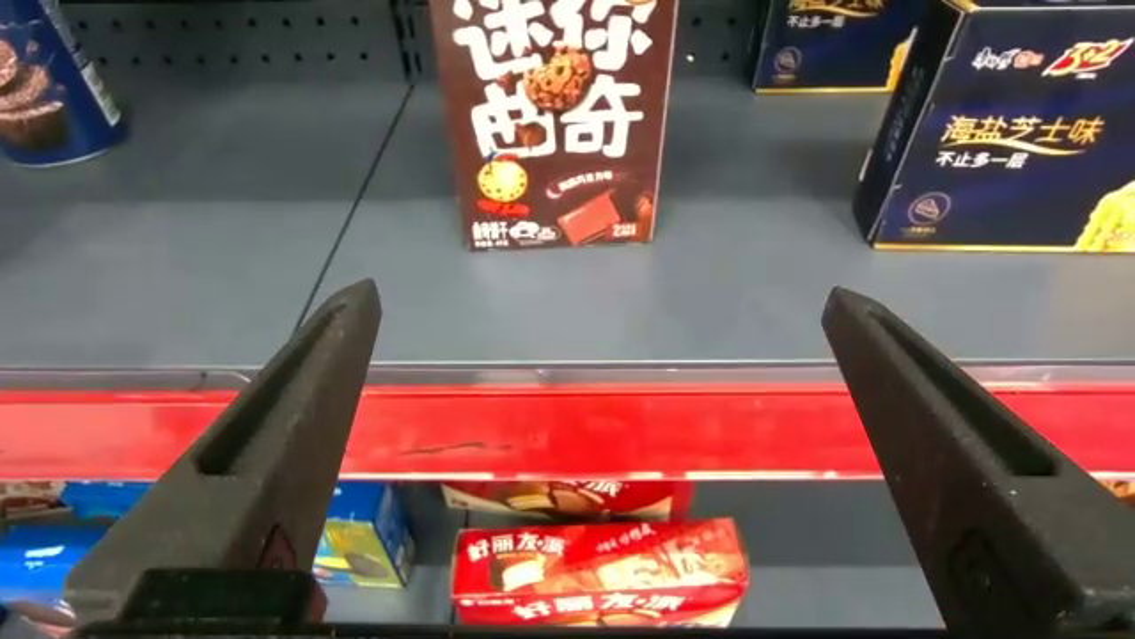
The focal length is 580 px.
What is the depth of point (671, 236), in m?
0.287
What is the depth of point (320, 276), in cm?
27.5
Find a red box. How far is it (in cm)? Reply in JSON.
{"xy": [594, 568], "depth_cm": 48.1}
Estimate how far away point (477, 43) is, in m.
0.219
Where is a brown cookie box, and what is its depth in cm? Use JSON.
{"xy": [554, 116], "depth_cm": 24.0}
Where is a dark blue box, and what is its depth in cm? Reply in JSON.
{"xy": [1038, 116], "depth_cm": 23.2}
